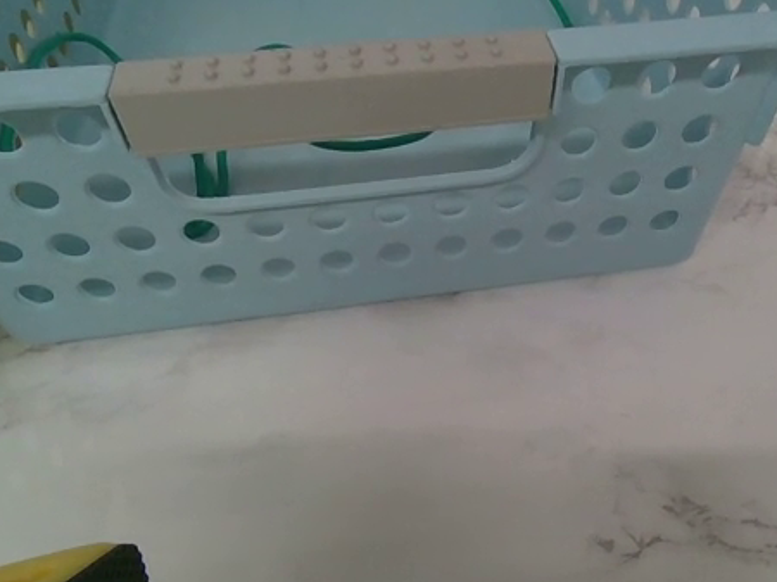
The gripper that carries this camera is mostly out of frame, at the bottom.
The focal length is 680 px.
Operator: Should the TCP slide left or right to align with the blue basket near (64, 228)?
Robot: left
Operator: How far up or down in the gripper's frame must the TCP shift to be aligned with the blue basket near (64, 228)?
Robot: up 1.0 inches
